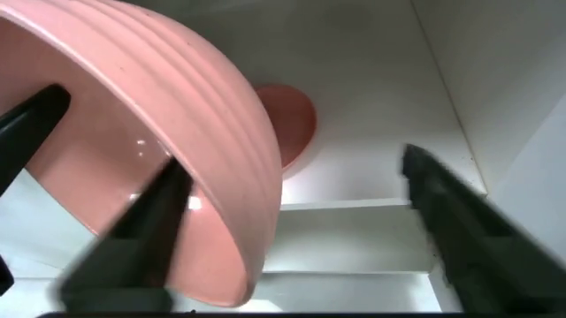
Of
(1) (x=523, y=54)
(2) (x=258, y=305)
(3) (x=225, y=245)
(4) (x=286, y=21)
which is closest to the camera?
(3) (x=225, y=245)

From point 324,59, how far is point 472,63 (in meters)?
0.216

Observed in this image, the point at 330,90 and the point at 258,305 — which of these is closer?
the point at 330,90

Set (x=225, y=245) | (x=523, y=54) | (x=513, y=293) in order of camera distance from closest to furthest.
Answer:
(x=513, y=293)
(x=225, y=245)
(x=523, y=54)

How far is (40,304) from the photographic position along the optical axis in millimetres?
803

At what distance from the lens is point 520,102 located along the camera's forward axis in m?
0.209

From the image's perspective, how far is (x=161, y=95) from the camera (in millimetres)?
79

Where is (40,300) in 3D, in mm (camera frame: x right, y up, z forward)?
(-676, -393, 809)

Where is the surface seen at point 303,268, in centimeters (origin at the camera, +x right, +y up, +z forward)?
(4.4, -21.1, 56.4)

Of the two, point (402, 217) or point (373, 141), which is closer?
point (373, 141)

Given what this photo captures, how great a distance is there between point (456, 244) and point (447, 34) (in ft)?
1.086

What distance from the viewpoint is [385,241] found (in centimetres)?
54.6

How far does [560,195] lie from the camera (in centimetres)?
18.5

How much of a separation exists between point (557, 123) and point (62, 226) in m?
0.519

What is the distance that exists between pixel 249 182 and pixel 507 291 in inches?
2.97

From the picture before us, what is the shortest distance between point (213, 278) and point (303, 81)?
0.335 meters

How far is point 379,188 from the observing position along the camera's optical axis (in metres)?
0.311

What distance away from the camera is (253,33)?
0.530 meters

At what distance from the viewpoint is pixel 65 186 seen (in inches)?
6.89

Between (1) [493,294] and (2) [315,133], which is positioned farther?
(2) [315,133]

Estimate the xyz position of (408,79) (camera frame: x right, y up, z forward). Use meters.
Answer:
(0.169, 0.109, 0.383)

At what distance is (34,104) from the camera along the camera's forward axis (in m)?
0.132

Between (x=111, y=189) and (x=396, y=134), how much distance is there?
0.294 metres
